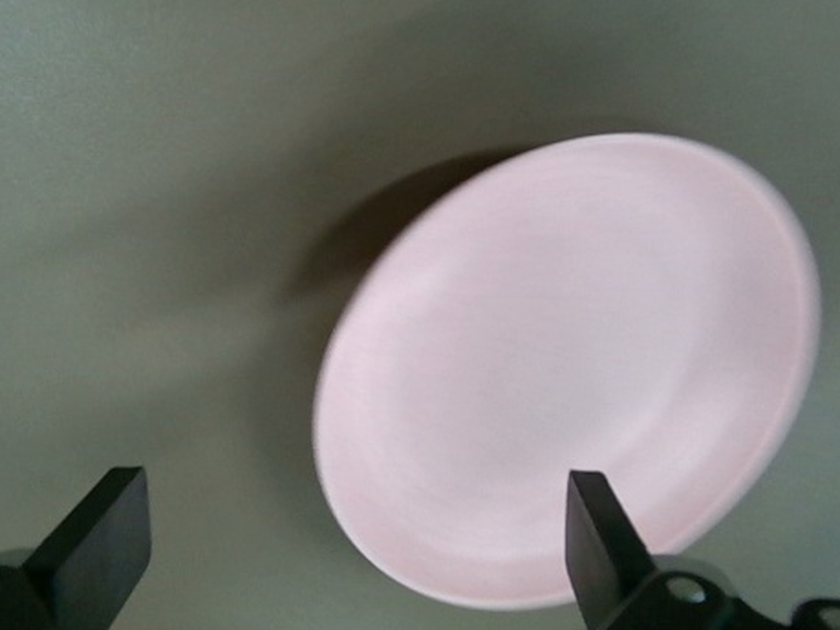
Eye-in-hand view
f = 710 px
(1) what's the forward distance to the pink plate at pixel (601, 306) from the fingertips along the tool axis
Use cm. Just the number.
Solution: 11.6
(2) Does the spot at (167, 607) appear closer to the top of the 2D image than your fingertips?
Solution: no
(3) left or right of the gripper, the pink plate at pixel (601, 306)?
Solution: right
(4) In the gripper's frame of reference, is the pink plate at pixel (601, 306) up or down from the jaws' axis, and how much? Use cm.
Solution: up 2.8
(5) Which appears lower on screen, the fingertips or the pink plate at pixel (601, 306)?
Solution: the fingertips
